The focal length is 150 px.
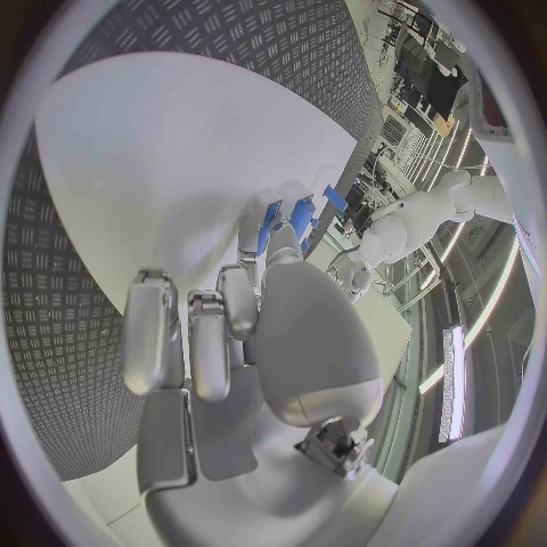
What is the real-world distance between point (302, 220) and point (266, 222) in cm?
4.2

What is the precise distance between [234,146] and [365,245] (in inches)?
15.01

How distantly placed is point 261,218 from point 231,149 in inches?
2.11

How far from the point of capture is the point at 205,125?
0.053 m

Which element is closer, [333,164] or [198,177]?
[198,177]

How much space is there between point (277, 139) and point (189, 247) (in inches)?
3.32

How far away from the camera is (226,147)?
0.068m

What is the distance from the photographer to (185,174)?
61 millimetres

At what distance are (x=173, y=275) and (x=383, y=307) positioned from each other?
4.685 feet

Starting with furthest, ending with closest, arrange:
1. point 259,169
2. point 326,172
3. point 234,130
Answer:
point 326,172 → point 259,169 → point 234,130

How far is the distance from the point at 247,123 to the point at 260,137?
0.046 ft

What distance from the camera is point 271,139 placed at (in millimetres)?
88

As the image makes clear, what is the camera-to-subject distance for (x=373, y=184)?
613 mm

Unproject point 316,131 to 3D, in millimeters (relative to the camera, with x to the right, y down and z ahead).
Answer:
(46, -110, 120)

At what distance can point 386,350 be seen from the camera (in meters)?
0.999

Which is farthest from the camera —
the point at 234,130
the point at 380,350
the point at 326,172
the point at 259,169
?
the point at 380,350

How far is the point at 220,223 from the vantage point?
10.1 cm

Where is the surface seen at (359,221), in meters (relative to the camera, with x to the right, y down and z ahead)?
(1.077, -0.487, 1.582)

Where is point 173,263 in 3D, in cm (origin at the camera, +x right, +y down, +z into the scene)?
(-6.0, -0.5, 8.7)

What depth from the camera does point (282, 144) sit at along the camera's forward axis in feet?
0.322

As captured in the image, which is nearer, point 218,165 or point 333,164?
point 218,165

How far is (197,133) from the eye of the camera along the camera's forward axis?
53 mm

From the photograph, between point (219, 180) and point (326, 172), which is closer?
point (219, 180)
